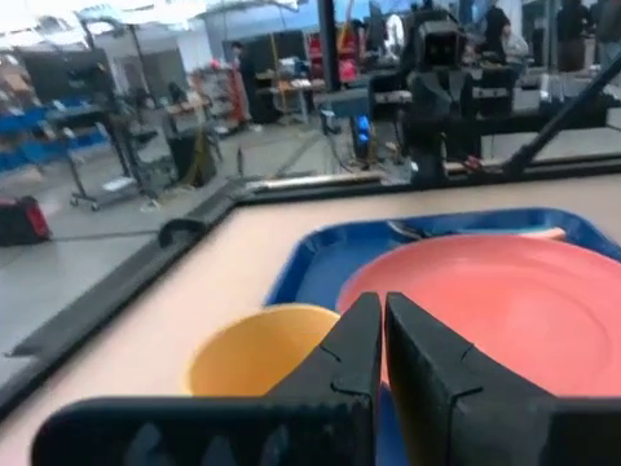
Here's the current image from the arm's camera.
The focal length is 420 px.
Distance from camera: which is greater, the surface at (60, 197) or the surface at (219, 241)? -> the surface at (60, 197)
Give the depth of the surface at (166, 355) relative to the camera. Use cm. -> 46 centimetres
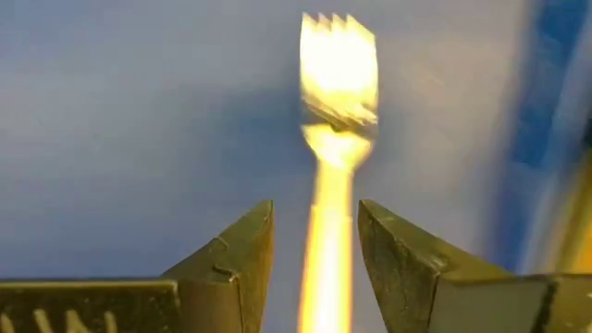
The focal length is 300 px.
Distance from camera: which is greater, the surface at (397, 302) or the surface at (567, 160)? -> the surface at (567, 160)
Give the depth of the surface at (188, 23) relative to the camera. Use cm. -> 15 centimetres
